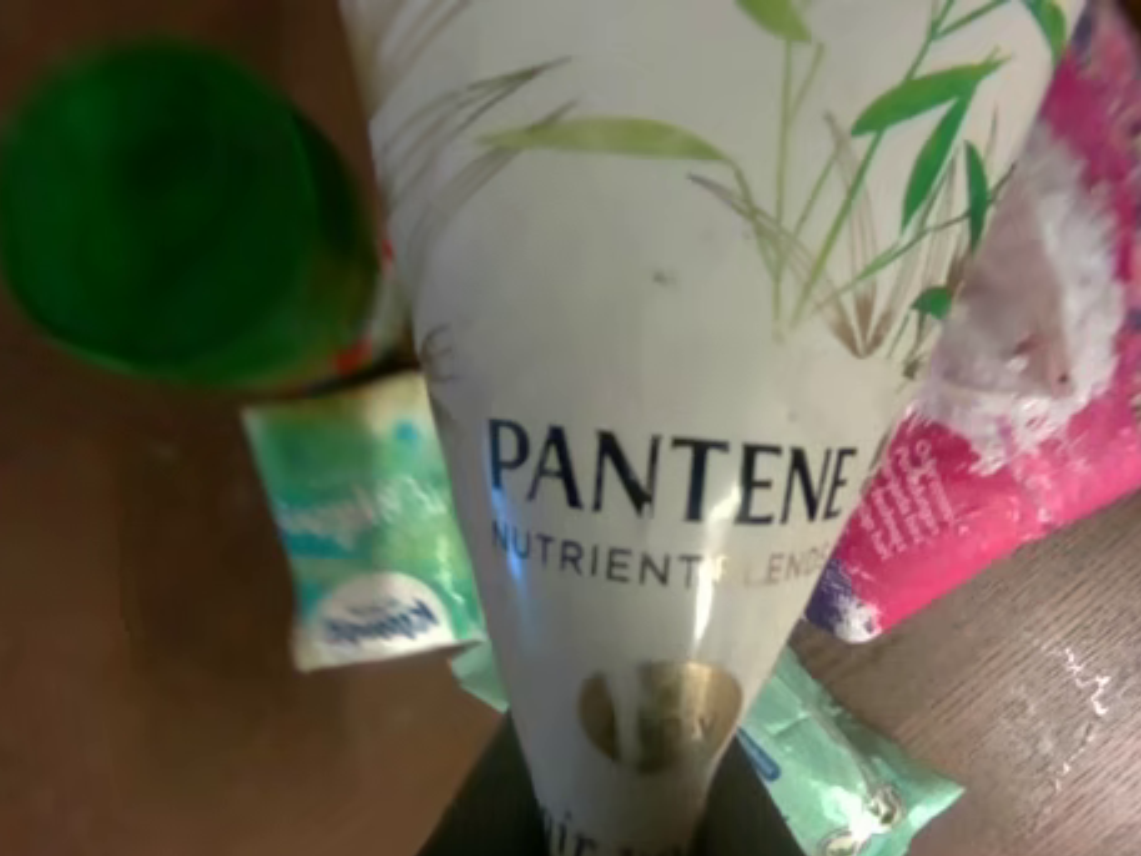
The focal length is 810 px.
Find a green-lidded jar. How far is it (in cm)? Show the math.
Position in the image: (181, 233)
Edges: (163, 378), (204, 51)
Apparent span = √((204 − 163)² + (378 − 51)²) = 330 px
Actual span ≈ 6.3 cm
Distance = focal length × actual span / apparent span = 810 × 6.3 / 330 = 15.5 cm
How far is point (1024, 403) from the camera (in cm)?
17.6
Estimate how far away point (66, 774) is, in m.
0.25
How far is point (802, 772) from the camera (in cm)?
20.7
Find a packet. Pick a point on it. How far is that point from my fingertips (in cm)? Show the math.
Where the fingertips would meet: pixel (602, 744), depth ≈ 9.5 cm
Packet: pixel (343, 445), depth ≈ 21.0 cm
Forward = object depth − fingertip depth = 21.0 − 9.5 = 11.5 cm
Right of the fingertips ≈ -6.7 cm
Down from the fingertips ≈ -3.5 cm
Straight-line distance = √(forward² + right² + down²) = √(11.5² + (-6.7)² + (-3.5)²) = 13.8 cm
